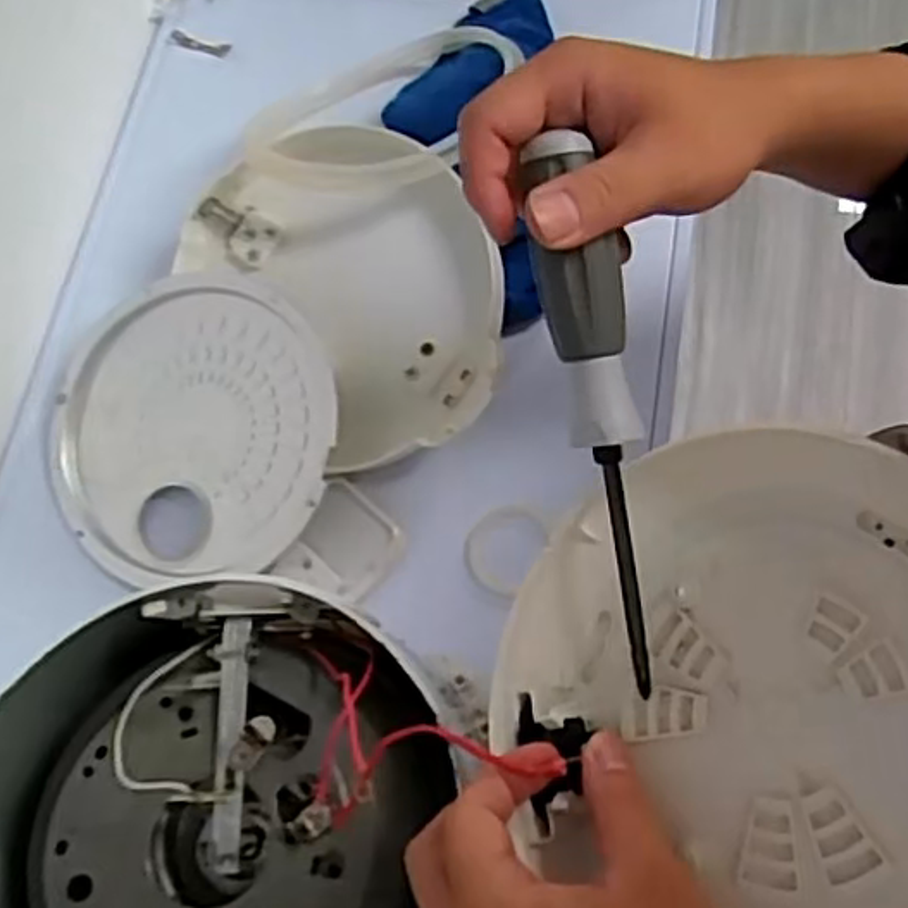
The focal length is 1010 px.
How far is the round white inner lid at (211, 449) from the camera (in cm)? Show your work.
Edges: (193, 274), (193, 577)
Actual size parallel to the image plane ≈ 17.9 cm
Apparent size = 577 - 274 = 303 px
Distance from the camera = focal length · actual size / apparent size = 1010 · 17.9 / 303 = 59.7 cm
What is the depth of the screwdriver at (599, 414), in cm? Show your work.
Edges: (556, 130), (646, 699)
Actual size parallel to the image plane ≈ 21.3 cm
Apparent size = √((646 - 556)² + (699 - 130)²) = 576 px
Distance from the camera = focal length · actual size / apparent size = 1010 · 21.3 / 576 = 37.3 cm
